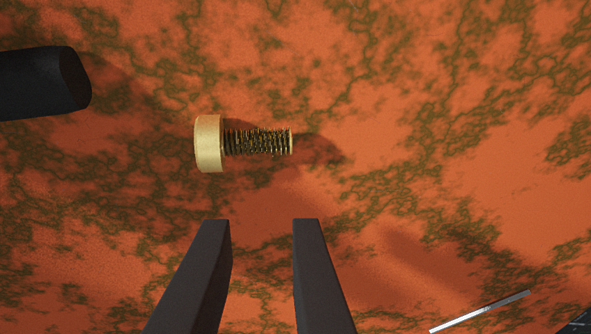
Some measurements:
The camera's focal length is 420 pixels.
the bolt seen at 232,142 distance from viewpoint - 0.16 m
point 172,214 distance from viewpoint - 0.21 m
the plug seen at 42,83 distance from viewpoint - 0.14 m
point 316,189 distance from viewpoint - 0.20 m
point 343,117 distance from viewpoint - 0.18 m
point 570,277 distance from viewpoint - 0.28 m
